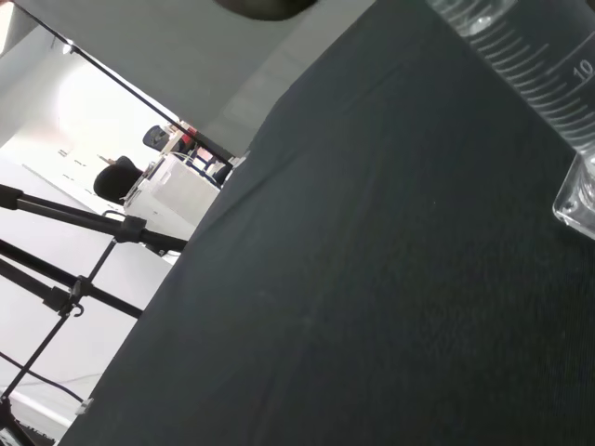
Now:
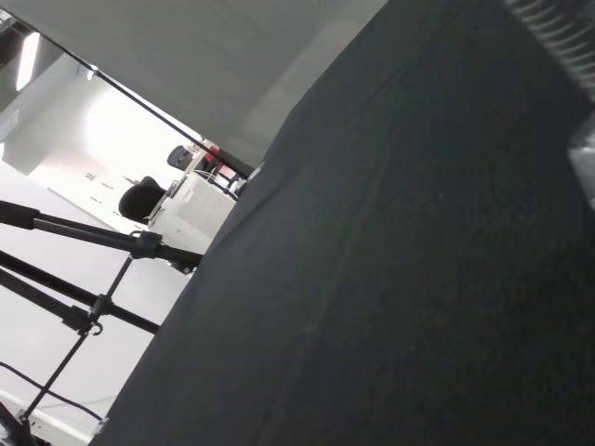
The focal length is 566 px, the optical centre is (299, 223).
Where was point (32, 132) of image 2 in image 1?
[3, 105]
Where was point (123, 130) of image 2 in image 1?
[98, 107]
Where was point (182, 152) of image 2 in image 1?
[158, 133]
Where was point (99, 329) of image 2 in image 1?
[79, 310]
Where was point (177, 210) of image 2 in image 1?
[154, 192]
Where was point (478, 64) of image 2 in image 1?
[469, 78]
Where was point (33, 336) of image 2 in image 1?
[4, 315]
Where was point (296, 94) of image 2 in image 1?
[278, 80]
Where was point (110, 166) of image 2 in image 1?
[83, 144]
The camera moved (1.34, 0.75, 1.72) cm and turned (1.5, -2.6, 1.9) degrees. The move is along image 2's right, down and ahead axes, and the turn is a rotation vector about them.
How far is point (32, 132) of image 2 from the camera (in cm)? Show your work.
Same point in image 1: (3, 105)
Lens distortion: small
With the camera's turn undone = (3, 105) rotated by (-1.5, 2.6, -1.9) degrees = (33, 132)
Disparity in x = 33 - 32 = 1 px, too small to triangulate
Depth by eye ≈ 672.9 cm
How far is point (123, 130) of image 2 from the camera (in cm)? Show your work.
Same point in image 1: (98, 107)
Lens distortion: small
With the camera's turn undone = (98, 107) rotated by (-1.5, 2.6, -1.9) degrees = (124, 130)
Disparity in x = 124 - 123 = 1 px, too small to triangulate
Depth by eye ≈ 708.9 cm
